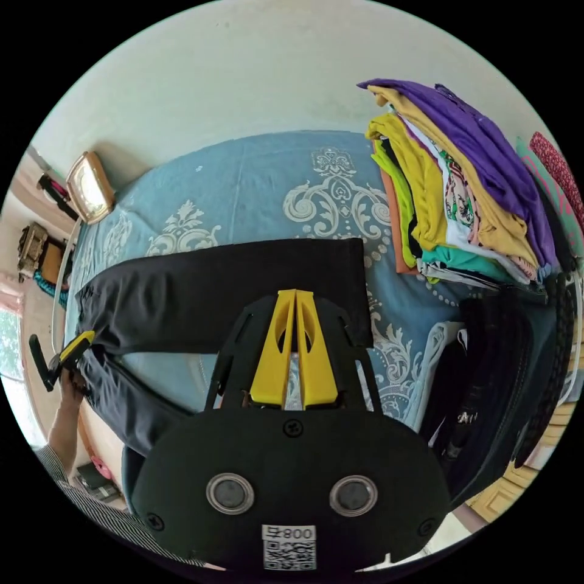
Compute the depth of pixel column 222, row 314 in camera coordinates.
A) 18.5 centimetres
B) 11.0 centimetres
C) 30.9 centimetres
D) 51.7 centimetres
C
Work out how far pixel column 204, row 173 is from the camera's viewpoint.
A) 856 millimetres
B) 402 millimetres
B
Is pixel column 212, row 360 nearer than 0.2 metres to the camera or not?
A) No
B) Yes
A
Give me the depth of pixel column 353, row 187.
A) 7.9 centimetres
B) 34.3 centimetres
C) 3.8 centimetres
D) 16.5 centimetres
B
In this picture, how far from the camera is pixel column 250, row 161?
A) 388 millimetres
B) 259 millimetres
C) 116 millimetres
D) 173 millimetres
A
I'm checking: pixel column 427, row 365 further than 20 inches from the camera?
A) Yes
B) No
B
